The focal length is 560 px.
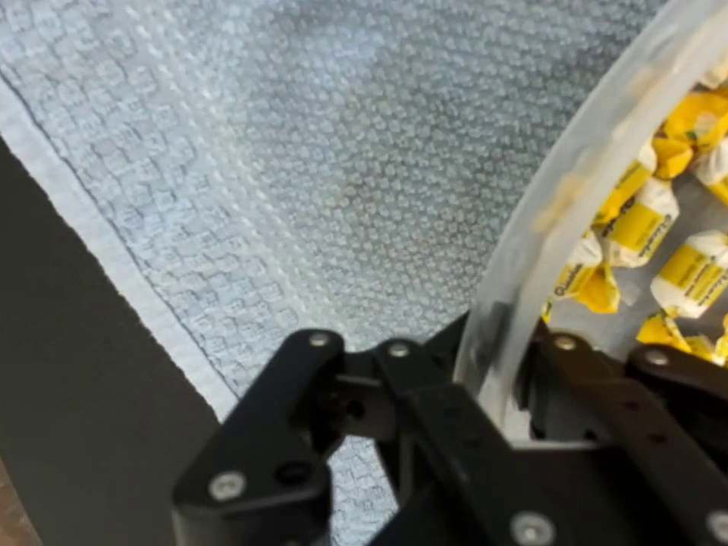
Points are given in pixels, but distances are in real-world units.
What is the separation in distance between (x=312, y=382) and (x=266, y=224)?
87mm

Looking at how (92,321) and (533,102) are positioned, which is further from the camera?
(92,321)

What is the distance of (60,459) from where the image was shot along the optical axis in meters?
0.25

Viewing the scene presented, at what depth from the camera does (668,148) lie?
6.16 inches

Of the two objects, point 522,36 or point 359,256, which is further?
point 359,256

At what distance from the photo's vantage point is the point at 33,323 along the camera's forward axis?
0.705 feet

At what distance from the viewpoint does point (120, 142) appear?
7.05 inches

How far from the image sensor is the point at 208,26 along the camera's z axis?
0.16 meters

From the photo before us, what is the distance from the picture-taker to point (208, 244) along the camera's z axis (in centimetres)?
19.2

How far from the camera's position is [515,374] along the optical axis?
0.423 feet

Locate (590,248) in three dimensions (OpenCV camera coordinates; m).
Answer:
(0.071, -0.008, 0.171)

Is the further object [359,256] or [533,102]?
[359,256]

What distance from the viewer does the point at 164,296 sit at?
204mm

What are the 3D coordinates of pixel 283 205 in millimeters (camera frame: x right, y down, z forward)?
(-26, -22, 185)

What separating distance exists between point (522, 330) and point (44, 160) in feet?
0.52

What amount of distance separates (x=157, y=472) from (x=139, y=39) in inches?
6.89

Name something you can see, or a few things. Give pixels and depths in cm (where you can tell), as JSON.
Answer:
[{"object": "clear plastic bowl", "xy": [585, 159]}, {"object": "yellow-and-white wrapped candies", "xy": [698, 274], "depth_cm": 17.0}]

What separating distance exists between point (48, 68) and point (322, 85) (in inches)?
3.19
